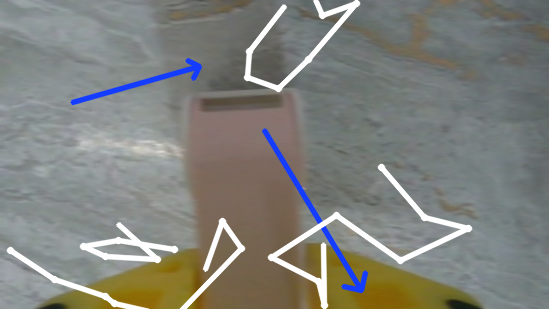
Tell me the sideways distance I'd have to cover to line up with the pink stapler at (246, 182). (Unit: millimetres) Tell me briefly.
Just about 2 millimeters left.
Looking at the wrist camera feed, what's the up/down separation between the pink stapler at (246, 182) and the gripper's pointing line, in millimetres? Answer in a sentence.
Offset is 29 millimeters up.
